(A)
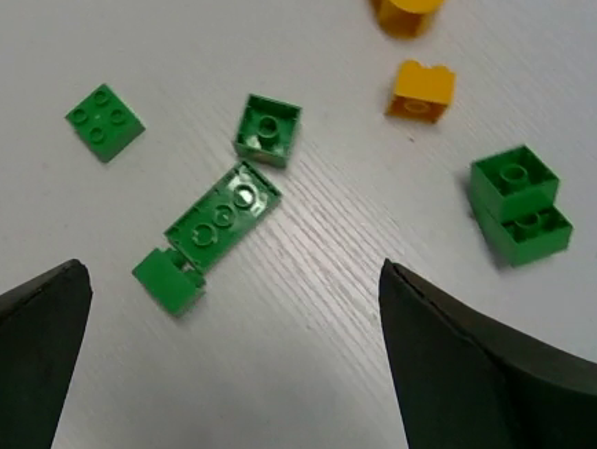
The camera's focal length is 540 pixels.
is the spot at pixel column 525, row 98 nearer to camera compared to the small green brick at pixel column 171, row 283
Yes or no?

No

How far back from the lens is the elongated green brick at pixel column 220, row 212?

It's roughly 30.8 cm from the lens.

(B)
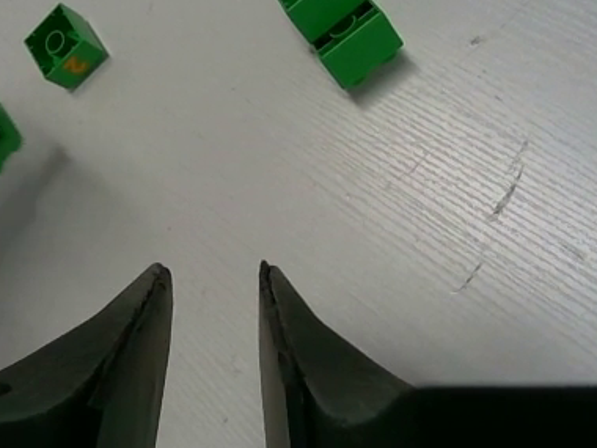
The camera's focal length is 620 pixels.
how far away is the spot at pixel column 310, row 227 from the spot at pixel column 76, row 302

Roughly 13.8 cm.

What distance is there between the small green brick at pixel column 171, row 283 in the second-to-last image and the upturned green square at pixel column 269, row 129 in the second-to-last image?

That's roughly 10.3 cm.

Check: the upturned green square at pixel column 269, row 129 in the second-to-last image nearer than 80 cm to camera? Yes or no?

Yes

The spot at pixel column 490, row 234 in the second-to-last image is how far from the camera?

It's roughly 30.7 cm from the lens.

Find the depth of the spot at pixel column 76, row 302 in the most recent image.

Maybe 32.6 cm.

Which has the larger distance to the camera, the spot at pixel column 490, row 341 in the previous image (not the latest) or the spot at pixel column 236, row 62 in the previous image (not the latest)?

The spot at pixel column 236, row 62 in the previous image (not the latest), it's more distant.

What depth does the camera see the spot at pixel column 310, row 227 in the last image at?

Around 28.6 cm.

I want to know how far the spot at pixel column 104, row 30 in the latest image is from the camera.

About 34.2 cm.

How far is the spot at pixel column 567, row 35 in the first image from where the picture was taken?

Its depth is about 33.8 cm.

